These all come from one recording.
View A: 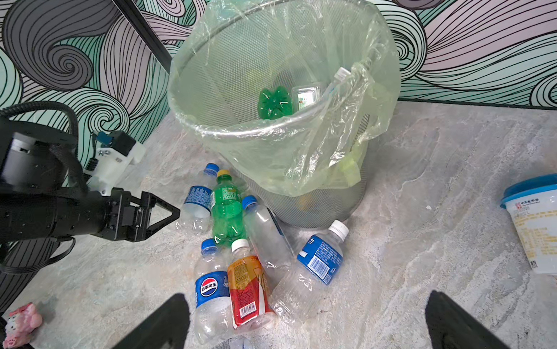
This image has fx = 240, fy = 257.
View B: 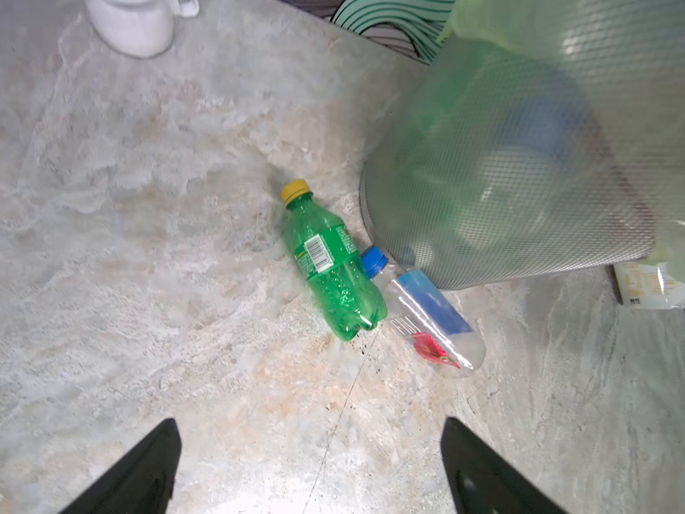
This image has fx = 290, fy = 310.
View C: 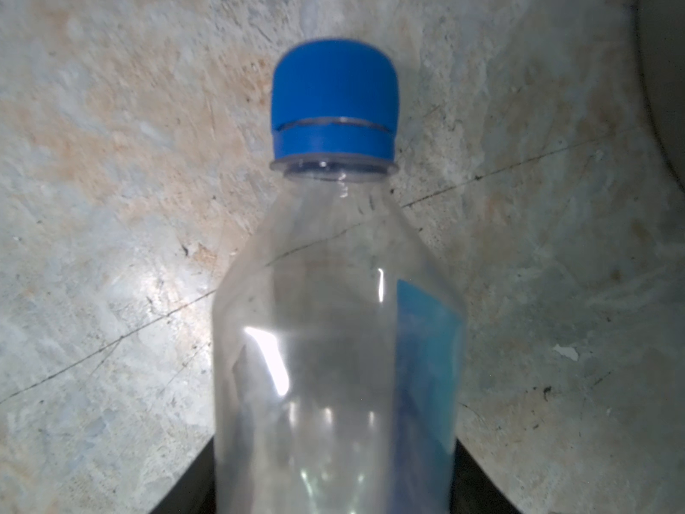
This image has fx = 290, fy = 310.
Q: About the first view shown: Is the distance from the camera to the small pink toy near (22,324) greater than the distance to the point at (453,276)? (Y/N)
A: Y
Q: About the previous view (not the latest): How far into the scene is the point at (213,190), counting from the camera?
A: 11.8 in
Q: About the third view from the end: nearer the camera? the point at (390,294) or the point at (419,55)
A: The point at (390,294)
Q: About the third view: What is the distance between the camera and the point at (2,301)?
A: 3.7 in
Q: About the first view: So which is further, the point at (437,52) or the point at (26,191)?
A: The point at (437,52)
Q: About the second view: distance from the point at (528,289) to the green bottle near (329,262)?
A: 13.2 in
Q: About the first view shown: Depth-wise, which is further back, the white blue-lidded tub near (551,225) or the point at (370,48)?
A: The white blue-lidded tub near (551,225)
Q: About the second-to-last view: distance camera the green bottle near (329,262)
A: 10.7 in
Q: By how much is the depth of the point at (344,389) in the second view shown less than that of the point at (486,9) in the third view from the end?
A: 2.7 in
